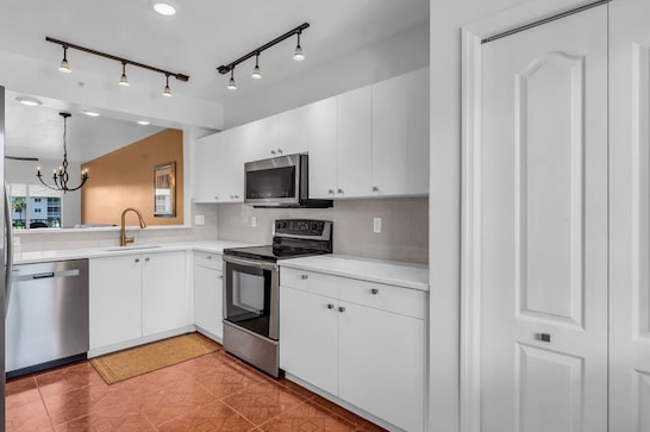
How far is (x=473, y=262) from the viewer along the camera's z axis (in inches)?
64.3

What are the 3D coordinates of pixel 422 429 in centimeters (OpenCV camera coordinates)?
(49, 109, 183)

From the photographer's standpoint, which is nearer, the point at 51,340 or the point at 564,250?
the point at 564,250

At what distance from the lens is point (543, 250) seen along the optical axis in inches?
58.1

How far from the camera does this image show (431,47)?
1789 mm

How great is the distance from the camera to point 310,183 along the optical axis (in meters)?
2.83

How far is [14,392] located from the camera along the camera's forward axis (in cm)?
239

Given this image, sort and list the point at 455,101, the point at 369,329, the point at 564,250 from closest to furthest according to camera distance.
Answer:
the point at 564,250, the point at 455,101, the point at 369,329

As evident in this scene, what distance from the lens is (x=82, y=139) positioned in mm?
6567

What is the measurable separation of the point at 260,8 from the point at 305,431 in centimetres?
257

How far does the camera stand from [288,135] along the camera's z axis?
3007 millimetres

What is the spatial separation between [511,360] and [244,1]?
2.39 m

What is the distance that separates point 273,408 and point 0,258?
171 centimetres

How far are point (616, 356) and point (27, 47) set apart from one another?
156 inches

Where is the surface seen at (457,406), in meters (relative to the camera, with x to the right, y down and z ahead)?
(0.61, 0.88, 1.68)

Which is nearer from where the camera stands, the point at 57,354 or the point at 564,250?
the point at 564,250

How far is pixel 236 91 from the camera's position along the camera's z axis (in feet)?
12.5

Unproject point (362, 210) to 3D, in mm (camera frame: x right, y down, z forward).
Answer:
(292, -46, 2845)

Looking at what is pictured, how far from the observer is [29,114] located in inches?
190

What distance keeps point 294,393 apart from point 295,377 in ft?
0.41

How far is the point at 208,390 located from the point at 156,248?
1617 millimetres

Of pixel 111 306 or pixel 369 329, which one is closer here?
pixel 369 329

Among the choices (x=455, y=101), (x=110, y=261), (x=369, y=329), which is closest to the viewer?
(x=455, y=101)
